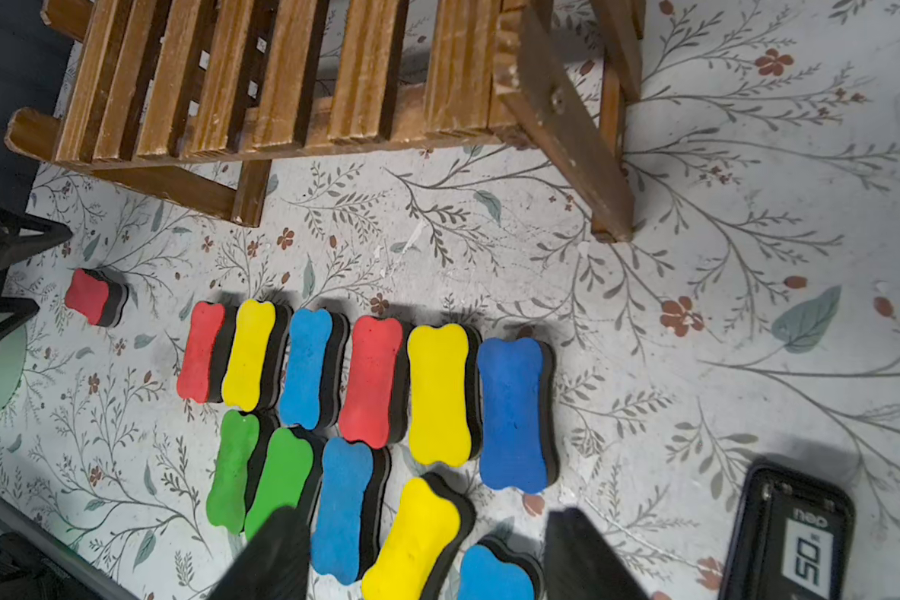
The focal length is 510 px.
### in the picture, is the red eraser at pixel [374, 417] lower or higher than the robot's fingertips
In the picture, the red eraser at pixel [374, 417] appears higher than the robot's fingertips.

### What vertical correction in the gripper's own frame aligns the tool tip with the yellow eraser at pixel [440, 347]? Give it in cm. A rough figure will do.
It's 9 centimeters down.

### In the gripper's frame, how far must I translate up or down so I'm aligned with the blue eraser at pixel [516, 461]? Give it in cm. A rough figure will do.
Move the gripper 12 centimeters down.

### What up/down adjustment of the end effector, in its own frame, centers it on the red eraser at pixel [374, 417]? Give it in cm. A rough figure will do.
Move the gripper 14 centimeters down.

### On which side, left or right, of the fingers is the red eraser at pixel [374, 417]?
My answer: left.

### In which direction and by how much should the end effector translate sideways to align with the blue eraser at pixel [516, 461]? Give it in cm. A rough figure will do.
Probably 4 centimeters to the right.

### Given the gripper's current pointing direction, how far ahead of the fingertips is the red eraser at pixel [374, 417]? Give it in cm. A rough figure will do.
17 centimeters more.

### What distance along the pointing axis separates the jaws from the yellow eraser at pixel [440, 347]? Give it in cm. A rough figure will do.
Estimated 18 centimeters.

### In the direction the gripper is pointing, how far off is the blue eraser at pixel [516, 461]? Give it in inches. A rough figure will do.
5 inches along the approach axis.

